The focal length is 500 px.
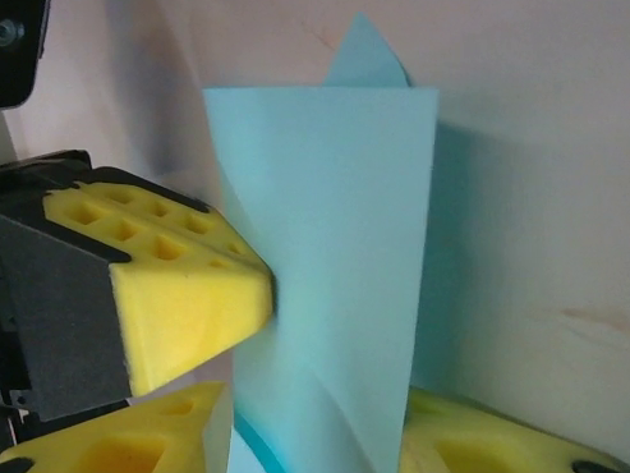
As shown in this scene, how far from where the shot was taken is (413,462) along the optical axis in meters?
0.065

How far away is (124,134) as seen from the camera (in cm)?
22.2

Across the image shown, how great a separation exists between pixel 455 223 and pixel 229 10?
8.0cm

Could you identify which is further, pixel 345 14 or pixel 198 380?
pixel 198 380

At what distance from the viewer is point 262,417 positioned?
5.82 inches

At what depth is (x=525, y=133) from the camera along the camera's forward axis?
67 millimetres

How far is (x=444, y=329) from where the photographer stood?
0.088 m

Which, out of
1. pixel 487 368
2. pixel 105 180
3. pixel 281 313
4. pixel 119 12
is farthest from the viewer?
pixel 119 12

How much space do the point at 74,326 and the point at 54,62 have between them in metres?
0.265

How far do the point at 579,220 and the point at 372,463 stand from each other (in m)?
0.057

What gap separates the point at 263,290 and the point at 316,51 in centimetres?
6.0

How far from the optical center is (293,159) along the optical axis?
0.351 feet

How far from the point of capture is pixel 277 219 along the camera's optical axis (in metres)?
0.119

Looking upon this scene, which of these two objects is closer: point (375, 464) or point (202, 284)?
point (375, 464)

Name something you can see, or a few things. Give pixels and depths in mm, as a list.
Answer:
- standing paper (335, 252): 99 mm

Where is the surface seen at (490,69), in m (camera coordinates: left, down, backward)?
(-0.024, -0.023, -0.069)

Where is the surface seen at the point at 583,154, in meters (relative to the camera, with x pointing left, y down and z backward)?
(-0.033, -0.010, -0.062)

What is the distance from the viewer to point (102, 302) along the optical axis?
11.4 centimetres
